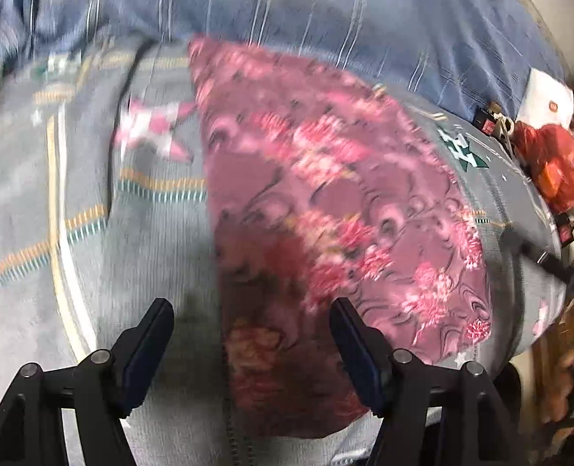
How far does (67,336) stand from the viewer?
0.113 metres

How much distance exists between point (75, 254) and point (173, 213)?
0.071 metres

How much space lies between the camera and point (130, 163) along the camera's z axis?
0.536ft

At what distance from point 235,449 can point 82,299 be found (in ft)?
0.413

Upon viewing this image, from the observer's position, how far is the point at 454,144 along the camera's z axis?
33.0 centimetres

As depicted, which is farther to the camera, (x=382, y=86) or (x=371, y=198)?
(x=382, y=86)

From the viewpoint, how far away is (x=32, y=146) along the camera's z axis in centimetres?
15.3

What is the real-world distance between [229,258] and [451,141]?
0.372 metres

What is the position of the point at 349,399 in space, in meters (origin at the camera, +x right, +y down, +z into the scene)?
(0.034, 0.084, 0.117)

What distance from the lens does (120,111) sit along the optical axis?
187 millimetres

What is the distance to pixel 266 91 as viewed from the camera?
19.1 cm

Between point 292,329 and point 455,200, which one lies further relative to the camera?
point 455,200

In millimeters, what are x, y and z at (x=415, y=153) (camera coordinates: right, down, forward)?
(113, -68, 208)

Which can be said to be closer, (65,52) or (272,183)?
(272,183)

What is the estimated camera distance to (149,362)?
76mm

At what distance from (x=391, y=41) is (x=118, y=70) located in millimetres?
440

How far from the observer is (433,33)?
1.169 feet

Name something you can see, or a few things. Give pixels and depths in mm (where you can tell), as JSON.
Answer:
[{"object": "grey patterned bedsheet", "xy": [22, 207], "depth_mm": 132}, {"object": "floral garment", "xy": [321, 207], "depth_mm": 154}, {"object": "blue plaid blanket", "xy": [264, 1], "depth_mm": 304}, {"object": "red plastic bag", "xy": [559, 163]}]
